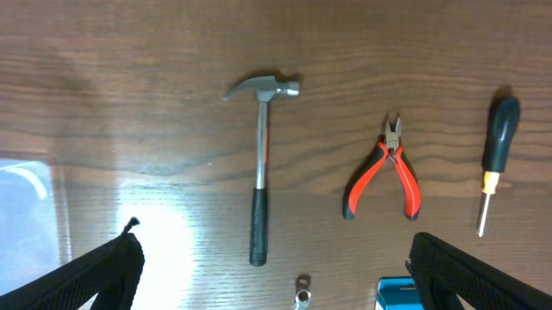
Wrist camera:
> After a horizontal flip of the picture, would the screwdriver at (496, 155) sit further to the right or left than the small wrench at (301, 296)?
left
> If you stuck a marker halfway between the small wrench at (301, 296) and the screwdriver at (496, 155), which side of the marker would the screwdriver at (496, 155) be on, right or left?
right
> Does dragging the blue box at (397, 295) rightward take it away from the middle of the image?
yes
